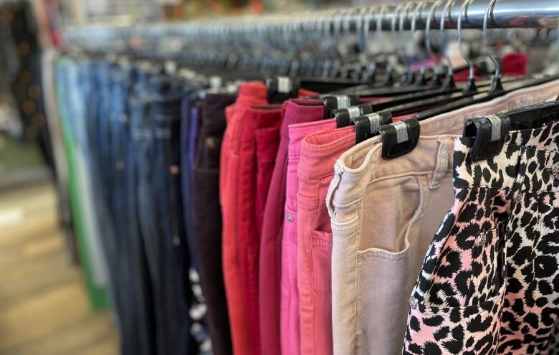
From this vantage point, how far off is the belt loop seen at (333, 187)? Use a full sentence.
The camera sees the belt loop seen at (333, 187) at a depth of 20 in.

Please tell me the depth of the waistband seen at (400, 166) as seen from the camera. Use a full sentence.
The z-distance from the camera to the waistband seen at (400, 166) is 22 in.

If I'm looking through this camera, how far away is the hanger clip seen at (486, 135)? Use a full sentence.
In camera coordinates, the hanger clip seen at (486, 135) has a depth of 20 in.

Depth order question: does the surface at (476, 273) come after the surface at (211, 157) going away from the camera?
No

Can you tell how far the surface at (426, 159) is from the camera? Use a full sentence.
The camera sees the surface at (426, 159) at a depth of 22 in.

